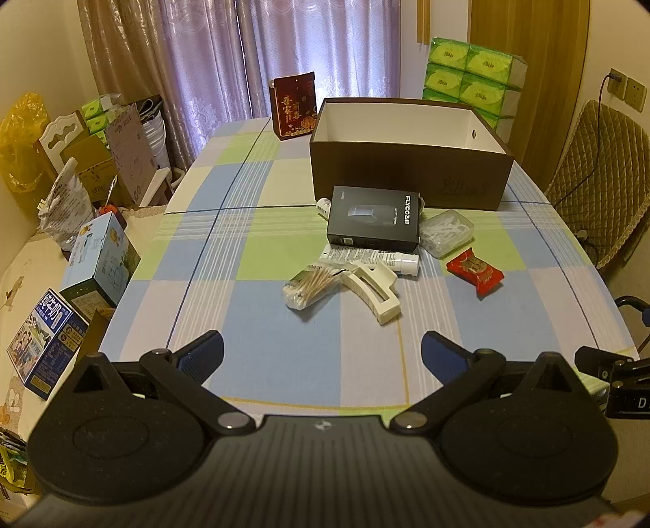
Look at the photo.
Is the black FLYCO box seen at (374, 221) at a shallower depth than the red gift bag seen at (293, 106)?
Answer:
Yes.
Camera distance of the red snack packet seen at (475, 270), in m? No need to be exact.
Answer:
0.37 m.
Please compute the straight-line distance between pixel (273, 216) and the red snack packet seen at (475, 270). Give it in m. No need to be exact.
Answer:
0.34 m.
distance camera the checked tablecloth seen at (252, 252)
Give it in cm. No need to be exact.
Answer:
46 cm.
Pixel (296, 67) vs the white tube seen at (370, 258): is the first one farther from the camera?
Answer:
Yes.
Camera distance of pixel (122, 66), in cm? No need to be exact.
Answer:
128 cm.
